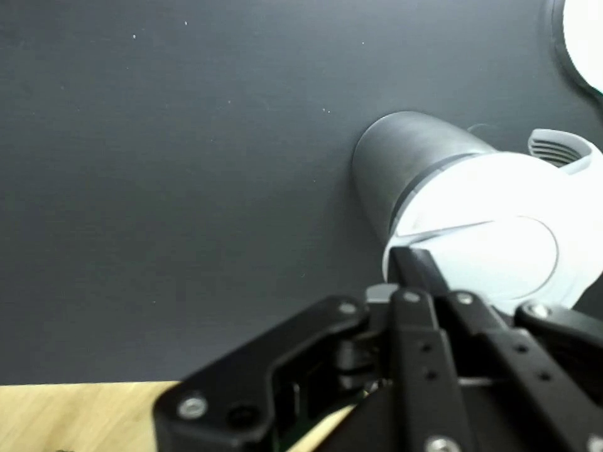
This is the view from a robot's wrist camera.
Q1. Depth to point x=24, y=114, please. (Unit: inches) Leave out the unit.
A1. 16

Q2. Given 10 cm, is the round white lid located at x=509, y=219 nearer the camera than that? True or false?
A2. false

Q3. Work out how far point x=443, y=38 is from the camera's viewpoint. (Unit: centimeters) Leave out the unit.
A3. 38

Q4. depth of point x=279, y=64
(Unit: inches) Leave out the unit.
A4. 16

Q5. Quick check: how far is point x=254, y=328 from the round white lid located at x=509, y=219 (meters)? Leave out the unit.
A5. 0.34

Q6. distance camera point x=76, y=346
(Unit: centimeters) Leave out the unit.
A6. 48

